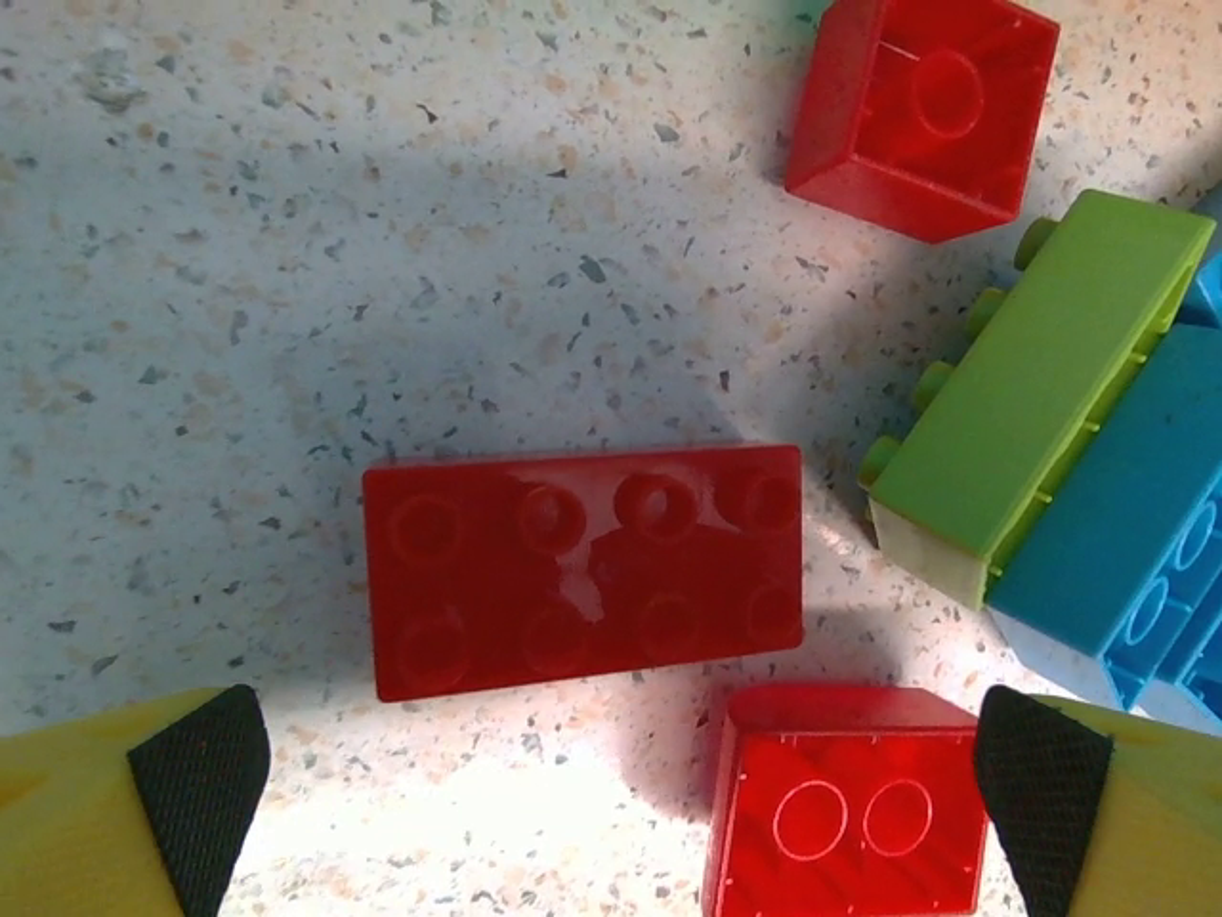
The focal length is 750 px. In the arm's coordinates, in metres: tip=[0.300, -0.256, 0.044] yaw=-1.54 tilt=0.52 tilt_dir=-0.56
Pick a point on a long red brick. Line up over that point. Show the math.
Long red brick: at (583, 568)
Going straight down, the gripper lands at: (593, 695)
Offset right in the picture ≈ -0.001 m
Offset up in the picture ≈ 0.018 m
Picture right, in the arm's axes = (cos(yaw), sin(yaw)) = (cos(-1.54), sin(-1.54)) = (0.031, -1.000)
Picture up, in the arm's axes = (-sin(yaw), cos(yaw)) = (1.000, 0.031)
Move = offset right × picture right + offset up × picture up = -0.001 × (0.031, -1.000) + 0.018 × (1.000, 0.031) = (0.018, 0.002) m
Goal = tip + move = (0.300, -0.256) + (0.018, 0.002) = (0.318, -0.254) m
Length of the move = √(0.018² + 0.002²) = 0.018 m
Lined up already (within 0.02 m)? 0.018 < 0.02, so yes
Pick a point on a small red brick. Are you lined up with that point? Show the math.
Small red brick: at (921, 111)
Going straight down, the gripper lands at: (593, 695)
Offset right in the picture ≈ 0.051 m
Offset up in the picture ≈ 0.085 m
Picture right, in the arm's axes = (cos(yaw), sin(yaw)) = (cos(-1.54), sin(-1.54)) = (0.031, -1.000)
Picture up, in the arm's axes = (-sin(yaw), cos(yaw)) = (1.000, 0.031)
Move = offset right × picture right + offset up × picture up = 0.051 × (0.031, -1.000) + 0.085 × (1.000, 0.031) = (0.087, -0.048) m
Goal = tip + move = (0.300, -0.256) + (0.087, -0.048) = (0.387, -0.304) m
Length of the move = √(0.087² + (-0.048)²) = 0.099 m
Lined up (within 0.02 m)? 0.099 ≥ 0.02, so no
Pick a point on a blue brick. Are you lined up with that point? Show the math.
Blue brick: at (1127, 526)
Going straight down, the gripper lands at: (593, 695)
Offset right in the picture ≈ 0.089 m
Offset up in the picture ≈ 0.021 m
Picture right, in the arm's axes = (cos(yaw), sin(yaw)) = (cos(-1.54), sin(-1.54)) = (0.031, -1.000)
Picture up, in the arm's axes = (-sin(yaw), cos(yaw)) = (1.000, 0.031)
Move = offset right × picture right + offset up × picture up = 0.089 × (0.031, -1.000) + 0.021 × (1.000, 0.031) = (0.024, -0.088) m
Goal = tip + move = (0.300, -0.256) + (0.024, -0.088) = (0.324, -0.344) m
Length of the move = √(0.024² + (-0.088)²) = 0.091 m
Lined up (within 0.02 m)? 0.091 ≥ 0.02, so no
